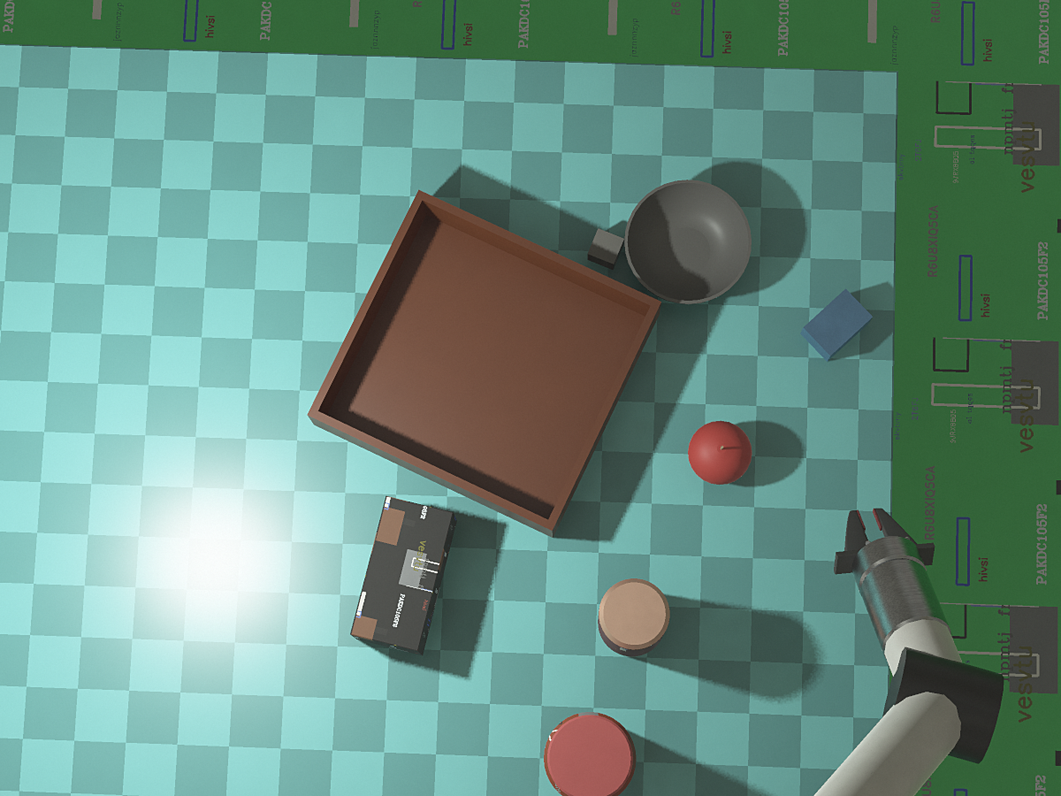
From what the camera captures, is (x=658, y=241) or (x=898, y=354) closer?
(x=658, y=241)

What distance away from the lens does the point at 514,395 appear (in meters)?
2.456

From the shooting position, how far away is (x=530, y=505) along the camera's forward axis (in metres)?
2.438

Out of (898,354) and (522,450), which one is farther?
(898,354)

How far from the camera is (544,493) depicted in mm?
2440

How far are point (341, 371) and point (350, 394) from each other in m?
0.042

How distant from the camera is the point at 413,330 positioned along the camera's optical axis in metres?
2.468

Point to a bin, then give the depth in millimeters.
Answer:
(484, 363), 2462 millimeters

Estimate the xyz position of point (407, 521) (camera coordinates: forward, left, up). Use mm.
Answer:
(2367, 118, -118)

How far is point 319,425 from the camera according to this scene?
2.439 meters

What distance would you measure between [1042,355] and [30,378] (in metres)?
1.529

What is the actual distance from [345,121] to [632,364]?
390mm

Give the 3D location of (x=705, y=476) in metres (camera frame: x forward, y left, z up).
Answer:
(2.402, -0.169, -0.076)

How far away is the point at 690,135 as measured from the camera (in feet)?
8.197

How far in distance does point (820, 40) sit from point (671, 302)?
1167 mm

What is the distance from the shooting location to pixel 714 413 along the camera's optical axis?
2452 mm

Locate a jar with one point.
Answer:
(590, 756)

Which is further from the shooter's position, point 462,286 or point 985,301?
point 985,301

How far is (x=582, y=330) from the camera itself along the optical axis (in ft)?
8.088
